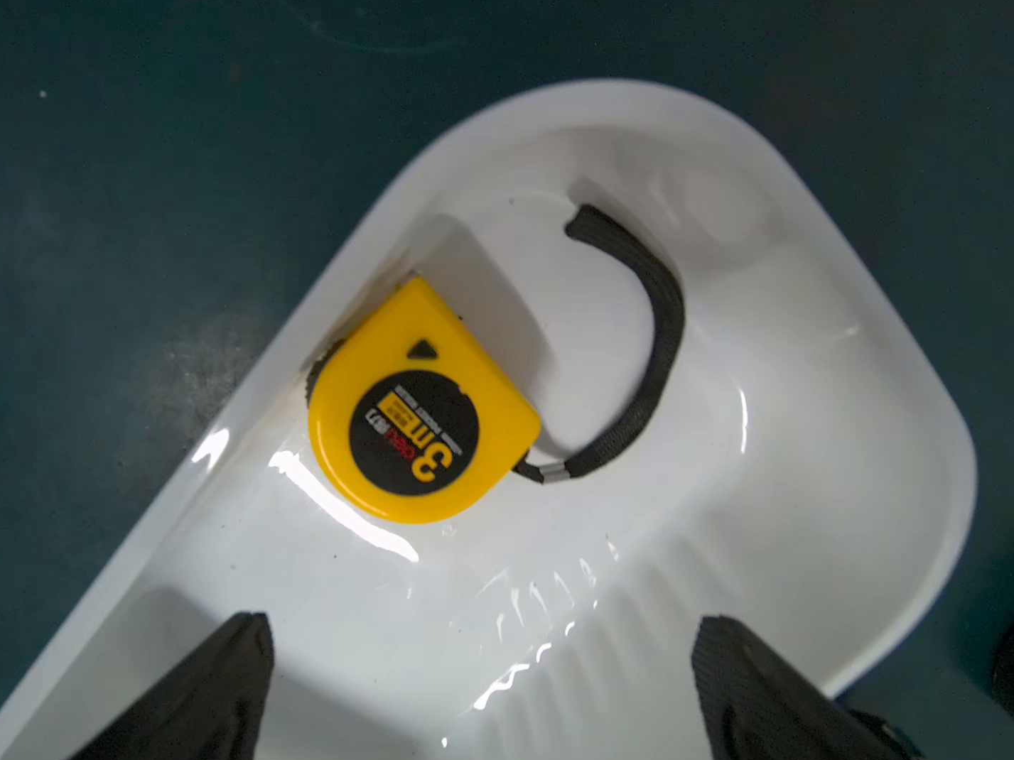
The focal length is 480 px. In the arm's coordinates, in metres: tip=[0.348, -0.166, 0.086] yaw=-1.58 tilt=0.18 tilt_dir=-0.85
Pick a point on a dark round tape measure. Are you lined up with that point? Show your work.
Dark round tape measure: pixel (413, 425)
Where the gripper would land: (463, 502)
Error right in the picture ≈ -0.013 m
Error up in the picture ≈ 0.024 m
Picture right, in the arm's axes = (cos(yaw), sin(yaw)) = (cos(-1.58), sin(-1.58)) = (-0.009, -1.000)
Picture up, in the arm's axes = (-sin(yaw), cos(yaw)) = (1.000, -0.009)
Move = error right × picture right + error up × picture up = -0.013 × (-0.009, -1.000) + 0.024 × (1.000, -0.009) = (0.024, 0.013) m
New position = tip + move = (0.348, -0.166) + (0.024, 0.013) = (0.372, -0.153) m
Distance to move = √(0.024² + 0.013²) = 0.027 m
Lined up (within 0.02 m)? 0.027 ≥ 0.02, so no
